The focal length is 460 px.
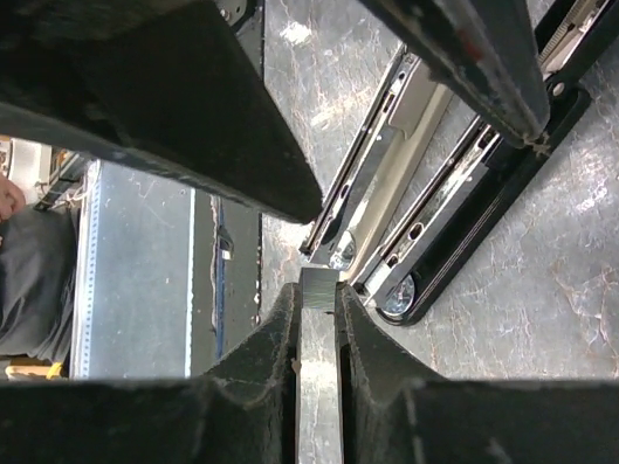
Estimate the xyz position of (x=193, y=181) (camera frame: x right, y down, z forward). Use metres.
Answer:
(-0.026, -0.011, 0.103)

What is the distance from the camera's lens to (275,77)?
39.3 centimetres

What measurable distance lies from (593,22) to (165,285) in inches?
18.07

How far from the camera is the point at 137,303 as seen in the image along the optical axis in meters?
0.577

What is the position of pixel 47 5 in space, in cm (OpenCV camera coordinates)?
(-4.9, -4.2, 8.7)

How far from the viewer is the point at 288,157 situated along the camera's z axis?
0.398 ft

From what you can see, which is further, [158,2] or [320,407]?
[320,407]

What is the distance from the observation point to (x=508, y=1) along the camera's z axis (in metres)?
0.071

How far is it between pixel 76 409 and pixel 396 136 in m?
0.246

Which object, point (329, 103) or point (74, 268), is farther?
point (74, 268)

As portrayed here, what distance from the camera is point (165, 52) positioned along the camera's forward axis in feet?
0.337

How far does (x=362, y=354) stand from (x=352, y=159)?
191 mm

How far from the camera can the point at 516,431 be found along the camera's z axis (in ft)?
0.103

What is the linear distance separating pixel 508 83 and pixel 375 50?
25.4cm

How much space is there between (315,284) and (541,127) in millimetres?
89

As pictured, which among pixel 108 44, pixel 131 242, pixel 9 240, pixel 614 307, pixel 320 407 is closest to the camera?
pixel 108 44

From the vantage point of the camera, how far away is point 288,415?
7.8cm

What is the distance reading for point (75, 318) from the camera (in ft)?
2.591

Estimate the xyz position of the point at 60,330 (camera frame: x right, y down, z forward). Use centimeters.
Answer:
(-53.7, 21.2, 99.5)

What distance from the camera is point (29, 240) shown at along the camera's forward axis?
0.917 meters

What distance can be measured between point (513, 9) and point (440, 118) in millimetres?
190

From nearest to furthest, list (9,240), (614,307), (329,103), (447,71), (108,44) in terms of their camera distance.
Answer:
(447,71) < (108,44) < (614,307) < (329,103) < (9,240)
